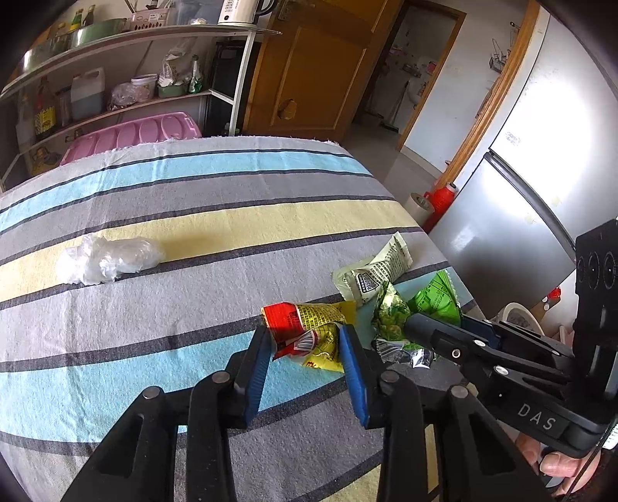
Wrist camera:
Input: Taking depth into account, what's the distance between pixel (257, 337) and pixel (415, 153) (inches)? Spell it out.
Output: one hundred six inches
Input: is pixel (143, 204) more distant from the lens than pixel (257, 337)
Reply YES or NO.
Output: YES
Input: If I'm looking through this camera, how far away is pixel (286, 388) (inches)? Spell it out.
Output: four inches
